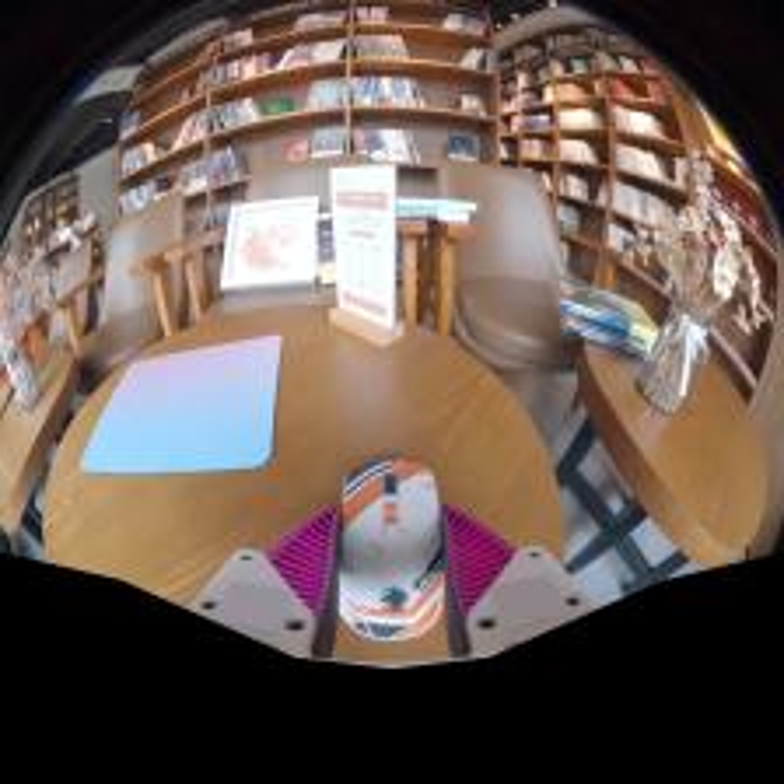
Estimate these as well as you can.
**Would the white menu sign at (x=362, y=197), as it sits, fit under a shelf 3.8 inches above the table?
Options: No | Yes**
No

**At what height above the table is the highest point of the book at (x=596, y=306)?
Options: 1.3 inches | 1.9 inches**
1.9 inches

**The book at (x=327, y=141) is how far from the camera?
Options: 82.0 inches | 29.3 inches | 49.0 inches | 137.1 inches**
49.0 inches

